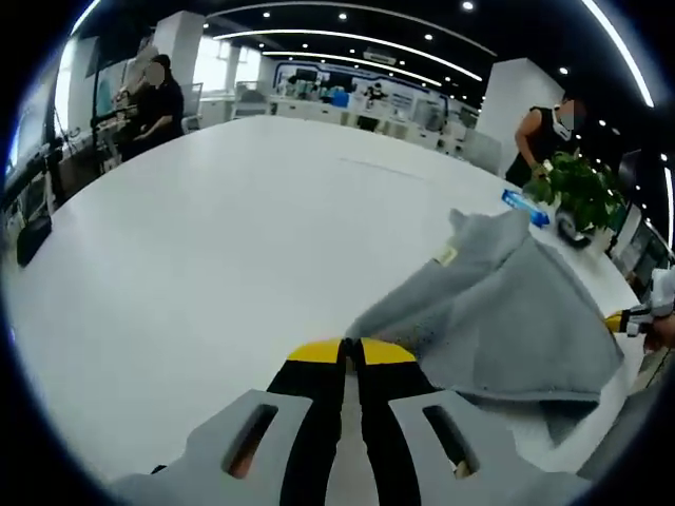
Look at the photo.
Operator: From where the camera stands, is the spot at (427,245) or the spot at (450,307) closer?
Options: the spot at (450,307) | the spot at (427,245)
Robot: the spot at (450,307)
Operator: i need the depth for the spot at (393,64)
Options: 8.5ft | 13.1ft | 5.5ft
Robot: 13.1ft
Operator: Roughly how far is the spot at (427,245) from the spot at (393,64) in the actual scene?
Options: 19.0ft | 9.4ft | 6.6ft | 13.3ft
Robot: 19.0ft
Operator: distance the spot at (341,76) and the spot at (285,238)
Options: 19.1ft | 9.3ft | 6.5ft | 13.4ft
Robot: 19.1ft
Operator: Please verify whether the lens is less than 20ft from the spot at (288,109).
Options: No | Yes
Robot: Yes
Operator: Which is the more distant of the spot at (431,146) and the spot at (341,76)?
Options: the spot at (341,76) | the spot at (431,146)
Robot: the spot at (341,76)
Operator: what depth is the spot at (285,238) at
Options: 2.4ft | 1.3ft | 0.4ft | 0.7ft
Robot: 0.7ft
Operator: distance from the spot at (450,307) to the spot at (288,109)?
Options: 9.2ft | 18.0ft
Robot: 9.2ft
